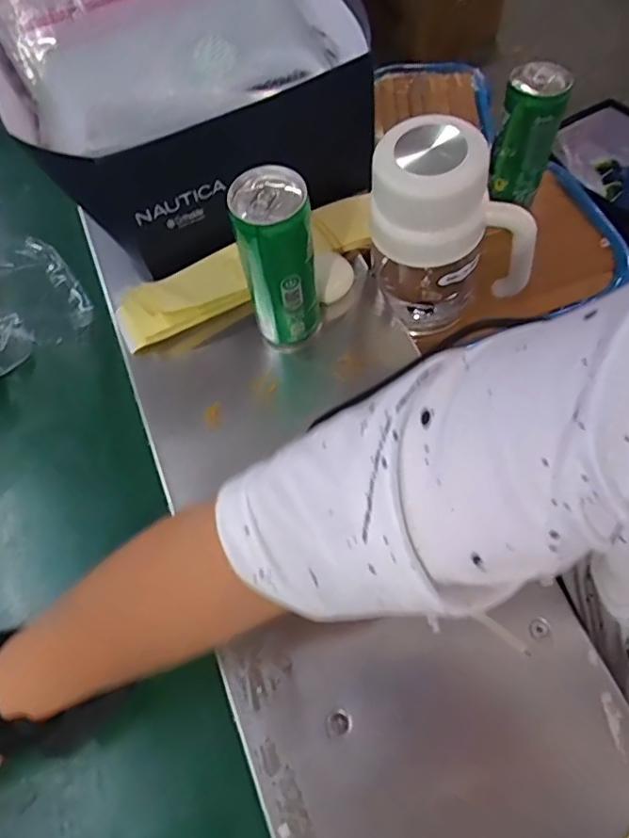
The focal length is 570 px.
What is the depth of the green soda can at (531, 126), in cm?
55.7
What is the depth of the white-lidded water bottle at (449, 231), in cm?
49.9
